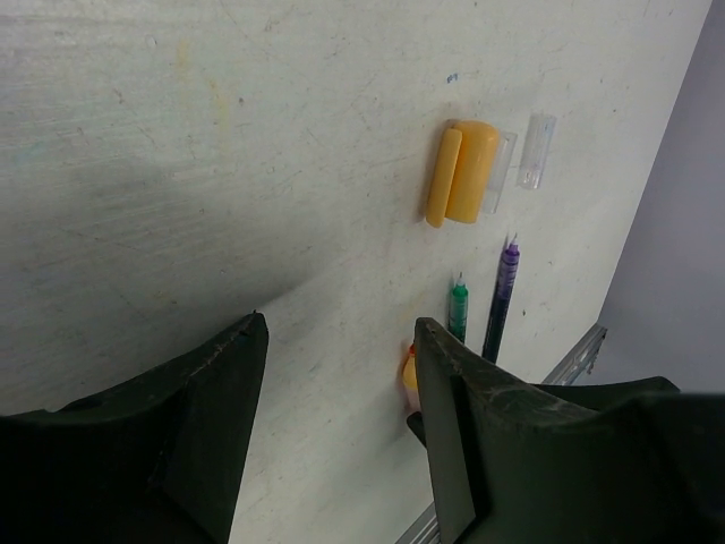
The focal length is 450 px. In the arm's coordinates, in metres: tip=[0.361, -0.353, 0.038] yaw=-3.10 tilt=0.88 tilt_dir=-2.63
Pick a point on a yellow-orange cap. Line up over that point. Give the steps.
Yellow-orange cap: at (465, 170)
Going straight down, the gripper lands at: (296, 302)
Error right in the picture ≈ 0.075 m
Error up in the picture ≈ 0.036 m
Picture right, in the arm's axes = (cos(yaw), sin(yaw)) = (cos(-3.10), sin(-3.10)) = (-0.999, -0.042)
Picture up, in the arm's axes = (-sin(yaw), cos(yaw)) = (0.042, -0.999)
Move = error right * picture right + error up * picture up = 0.075 * (-0.999, -0.042) + 0.036 * (0.042, -0.999) = (-0.073, -0.039) m
Target = tip + move = (0.361, -0.353) + (-0.073, -0.039) = (0.288, -0.392) m
Distance to move = sqrt((-0.073)^2 + (-0.039)^2) = 0.083 m
Already lined up (within 0.02 m)? 0.083 >= 0.02, so no
